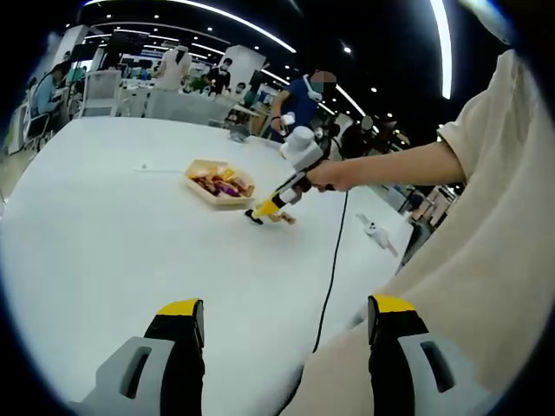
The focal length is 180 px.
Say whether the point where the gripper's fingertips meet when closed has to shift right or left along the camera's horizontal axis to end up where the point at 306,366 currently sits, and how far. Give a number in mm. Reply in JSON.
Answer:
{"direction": "right", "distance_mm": 38}

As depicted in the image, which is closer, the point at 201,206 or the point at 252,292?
the point at 252,292

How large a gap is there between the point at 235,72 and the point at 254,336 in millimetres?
5934

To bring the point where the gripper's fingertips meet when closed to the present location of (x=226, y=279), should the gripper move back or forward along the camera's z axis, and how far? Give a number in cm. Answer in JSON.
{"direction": "forward", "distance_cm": 14.9}

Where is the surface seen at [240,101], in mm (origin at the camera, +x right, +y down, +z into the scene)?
(-921, -2455, 3429)

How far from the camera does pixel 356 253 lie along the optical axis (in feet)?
1.754

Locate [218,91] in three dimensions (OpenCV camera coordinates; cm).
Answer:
(-112.4, -215.8, 258.3)

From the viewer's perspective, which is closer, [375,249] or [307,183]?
[307,183]

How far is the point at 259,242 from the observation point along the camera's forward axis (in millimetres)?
384

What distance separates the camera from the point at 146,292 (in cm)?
18.2

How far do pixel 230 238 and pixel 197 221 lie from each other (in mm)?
78

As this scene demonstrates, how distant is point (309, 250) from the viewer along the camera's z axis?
1.449ft

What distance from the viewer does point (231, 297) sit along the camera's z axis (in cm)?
25.2

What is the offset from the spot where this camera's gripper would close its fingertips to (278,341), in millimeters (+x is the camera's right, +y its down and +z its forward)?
(-3, 136, 98)

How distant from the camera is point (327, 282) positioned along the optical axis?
374mm

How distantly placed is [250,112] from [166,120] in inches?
98.66

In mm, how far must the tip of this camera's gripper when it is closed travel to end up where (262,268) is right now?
214

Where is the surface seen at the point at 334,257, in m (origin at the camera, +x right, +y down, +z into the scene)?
(0.136, 0.117, 0.462)

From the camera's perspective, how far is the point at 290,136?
0.328 meters

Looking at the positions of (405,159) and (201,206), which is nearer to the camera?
(405,159)

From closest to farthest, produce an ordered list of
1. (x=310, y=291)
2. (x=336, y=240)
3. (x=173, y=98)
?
(x=310, y=291) → (x=336, y=240) → (x=173, y=98)

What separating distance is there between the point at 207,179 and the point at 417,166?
19.27 inches

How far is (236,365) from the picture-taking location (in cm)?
16.7

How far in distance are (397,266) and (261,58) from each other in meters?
6.058

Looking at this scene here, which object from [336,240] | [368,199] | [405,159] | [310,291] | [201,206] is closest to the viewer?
[405,159]

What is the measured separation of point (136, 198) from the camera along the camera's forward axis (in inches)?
11.67

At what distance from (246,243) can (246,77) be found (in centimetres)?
573.7
